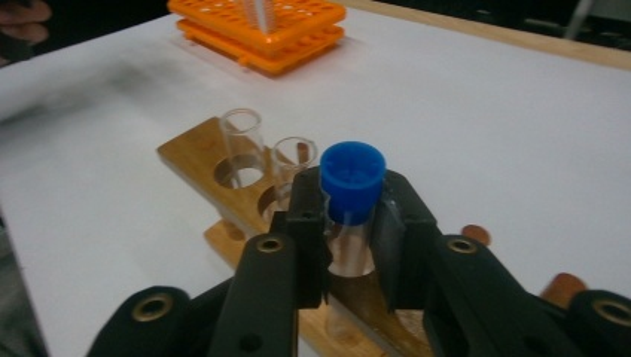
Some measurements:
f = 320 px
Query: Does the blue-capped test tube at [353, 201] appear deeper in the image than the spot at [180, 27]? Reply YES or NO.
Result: NO
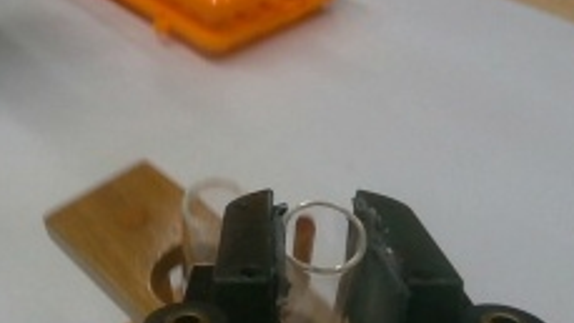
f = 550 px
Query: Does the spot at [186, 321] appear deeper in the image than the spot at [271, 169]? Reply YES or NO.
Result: NO
